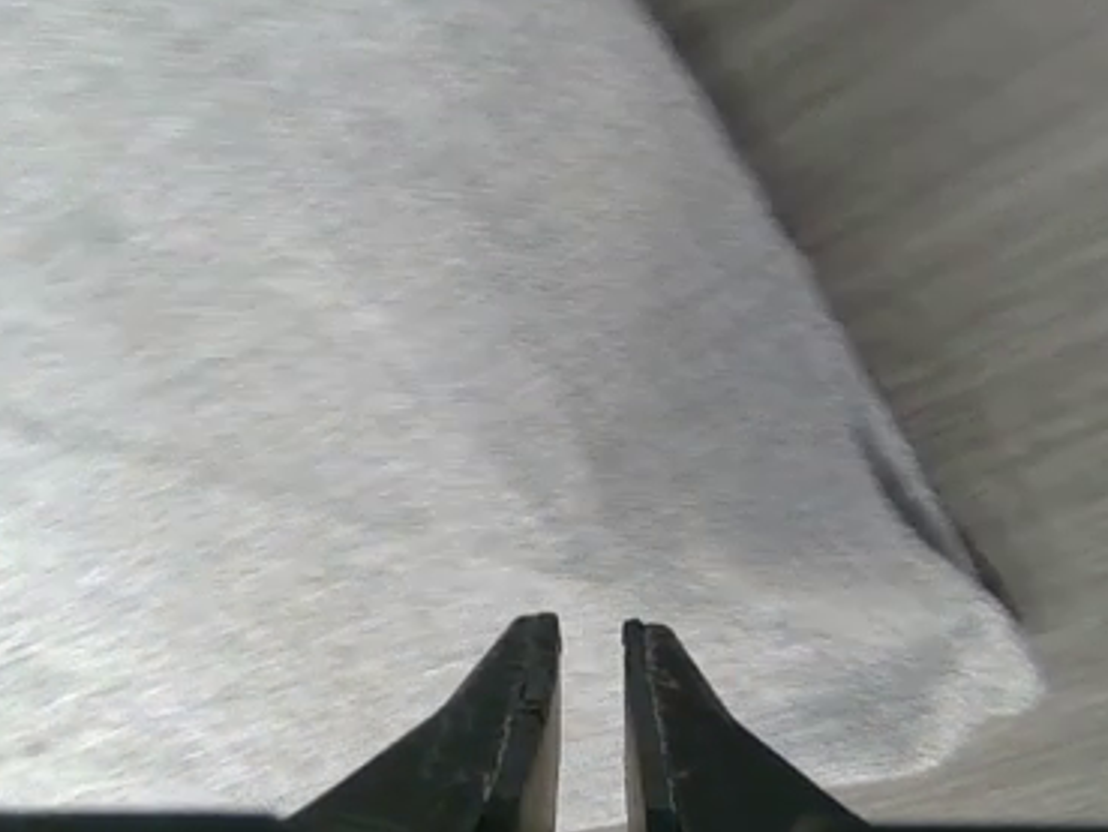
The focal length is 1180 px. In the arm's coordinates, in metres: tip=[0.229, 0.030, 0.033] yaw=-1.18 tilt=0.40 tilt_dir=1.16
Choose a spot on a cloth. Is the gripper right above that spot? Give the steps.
Cloth: pixel (220, 277)
Spot straight below the gripper: (631, 546)
Offset right in the picture: about -0.058 m
Offset up in the picture: about 0.033 m
Picture right, in the arm's axes = (cos(yaw), sin(yaw)) = (cos(-1.18), sin(-1.18)) = (0.381, -0.925)
Picture up, in the arm's axes = (-sin(yaw), cos(yaw)) = (0.925, 0.381)
Move = offset right * picture right + offset up * picture up = -0.058 * (0.381, -0.925) + 0.033 * (0.925, 0.381) = (0.008, 0.066) m
Target = tip + move = (0.229, 0.030) + (0.008, 0.066) = (0.237, 0.096) m
Length of the move = sqrt(0.008^2 + 0.066^2) = 0.066 m
Lined up (within 0.02 m)? 0.066 >= 0.02, so no
